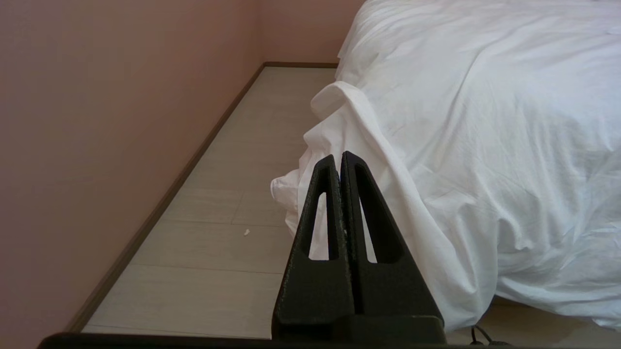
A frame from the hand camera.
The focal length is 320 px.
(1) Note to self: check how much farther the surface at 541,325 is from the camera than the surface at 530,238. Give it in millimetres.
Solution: 270
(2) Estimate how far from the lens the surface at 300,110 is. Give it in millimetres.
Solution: 1944
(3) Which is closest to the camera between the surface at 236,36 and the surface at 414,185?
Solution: surface at 414,185
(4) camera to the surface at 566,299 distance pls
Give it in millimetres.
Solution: 548
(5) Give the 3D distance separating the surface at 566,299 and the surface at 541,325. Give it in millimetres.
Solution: 310
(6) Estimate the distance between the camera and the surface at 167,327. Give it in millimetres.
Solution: 813
